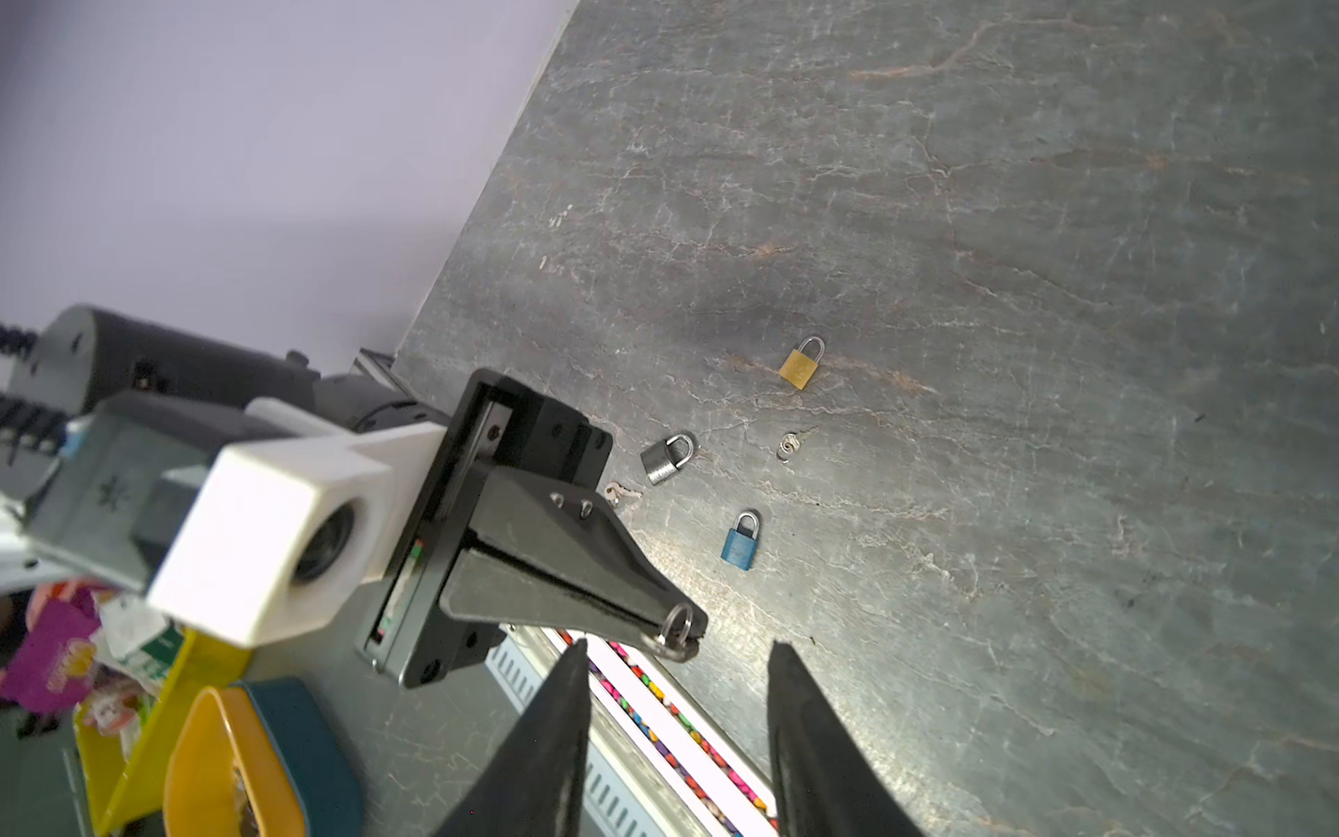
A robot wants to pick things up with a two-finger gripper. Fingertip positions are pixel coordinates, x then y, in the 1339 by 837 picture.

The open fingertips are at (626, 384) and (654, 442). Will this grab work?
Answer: No

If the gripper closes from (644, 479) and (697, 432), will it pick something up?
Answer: Yes

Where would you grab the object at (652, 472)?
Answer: [[646, 436], [681, 488]]

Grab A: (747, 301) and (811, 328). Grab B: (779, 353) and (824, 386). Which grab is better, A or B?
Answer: B

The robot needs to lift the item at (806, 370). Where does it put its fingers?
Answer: [[782, 350], [829, 377]]

